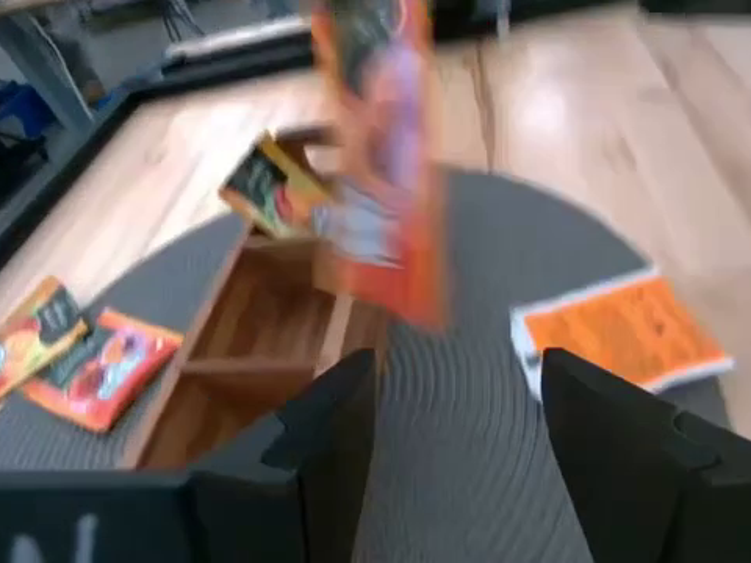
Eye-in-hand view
**Question:** Which way should the red-orange sachet at pixel (86,388) slide to reach the nearer side edge of the photo, left or right?
(A) left
(B) right
**Answer:** (A) left

**Question:** Where should a robot be, right or left of the red-orange sachet at pixel (86,388), to push it away from the side edge of the picture it's nearest?
(A) right
(B) left
**Answer:** (B) left

